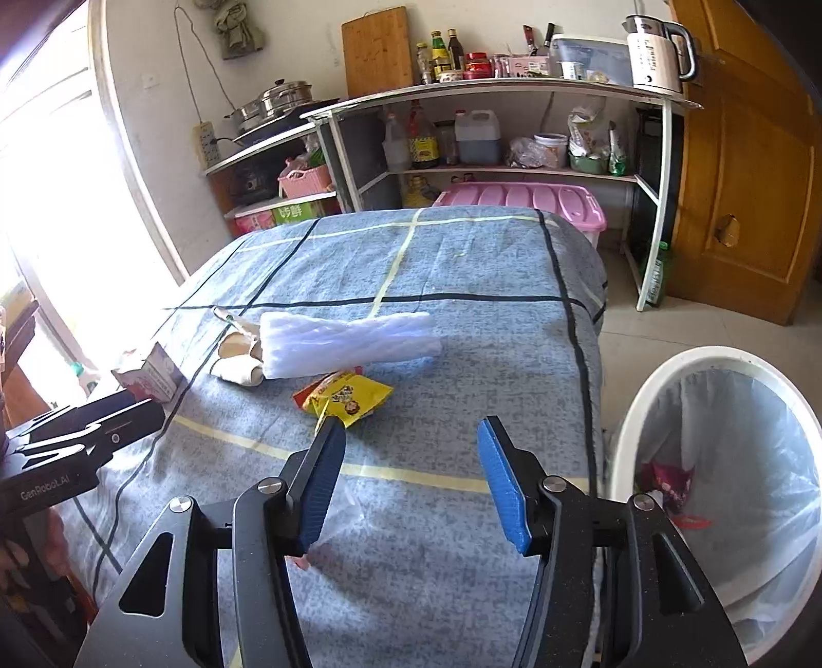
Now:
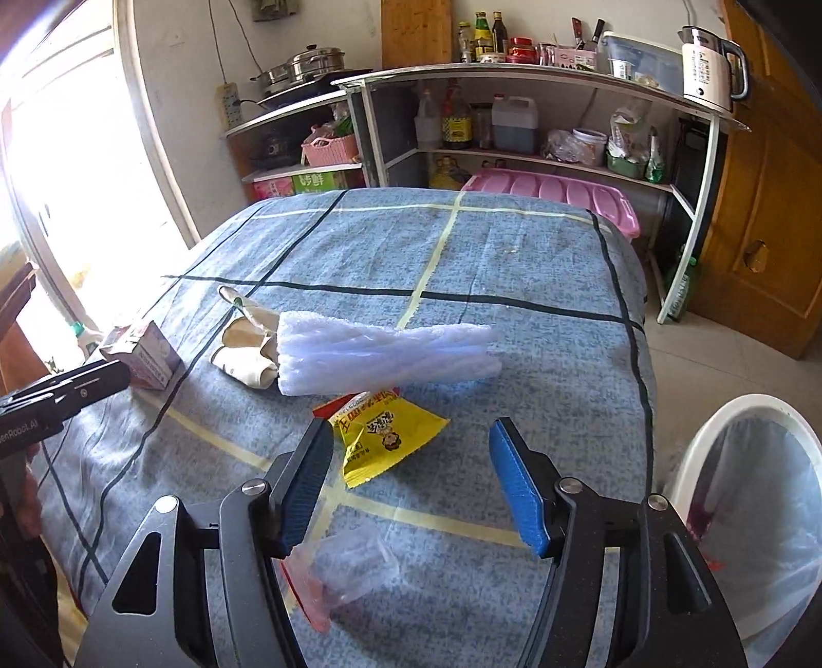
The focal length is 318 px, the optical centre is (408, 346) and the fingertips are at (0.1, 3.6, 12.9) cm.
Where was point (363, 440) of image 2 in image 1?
[329, 408]
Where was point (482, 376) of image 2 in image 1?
[426, 354]
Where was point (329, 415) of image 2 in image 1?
[306, 396]
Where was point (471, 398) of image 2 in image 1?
[420, 374]
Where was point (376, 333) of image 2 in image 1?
[334, 324]
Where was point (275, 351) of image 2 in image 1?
[260, 350]
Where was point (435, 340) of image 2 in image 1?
[381, 326]
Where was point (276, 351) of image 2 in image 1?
[261, 349]
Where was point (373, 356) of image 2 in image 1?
[334, 342]
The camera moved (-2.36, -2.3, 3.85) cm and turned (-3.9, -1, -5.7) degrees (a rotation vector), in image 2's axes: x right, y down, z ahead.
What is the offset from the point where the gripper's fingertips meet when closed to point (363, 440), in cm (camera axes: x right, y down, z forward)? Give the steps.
Match in image 1: (329, 408)
Lens distortion: small
Without the rotation = (329, 408) rotated by (3.9, 1, 5.7) degrees = (331, 378)
Parallax in y = 378 - 440 = -62 px
Pixels from centre = 378 - 346 = 32 px
Depth = (focal length * move down - pixels from centre * move ahead) / parallax = (318 * (-2.3) - 32 * 3.85) / (-62) = (-731.4 - 123.2) / (-62) = -854.6 / (-62) = 13.8 cm
Right of the camera ≈ -2.1 cm
Down from the camera ≈ 4.3 cm
Offset = (right, down, depth) - fingertips = (-2.1, 4.3, 13.8) - (0.1, 3.6, 12.9) = (-2.2, 0.7, 0.9) cm
Between the fingers? maybe
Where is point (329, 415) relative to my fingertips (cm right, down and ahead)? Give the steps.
Match in image 1: (306, 396)
Lens distortion: small
Without the rotation = (306, 396) rotated by (3.9, 1, 5.7) degrees = (309, 364)
Parallax in y = 364 - 415 = -51 px
Pixels from centre = 364 - 346 = 18 px
Depth = (focal length * move down - pixels from centre * move ahead) / parallax = (318 * (-2.3) - 18 * 3.85) / (-51) = (-731.4 - 69.3) / (-51) = -800.7 / (-51) = 15.7 cm
Right of the camera ≈ -4.1 cm
Down from the camera ≈ 3.6 cm
Offset = (right, down, depth) - fingertips = (-4.1, 3.6, 15.7) - (0.1, 3.6, 12.9) = (-4.2, 0.0, 2.8) cm
Between the fingers? no
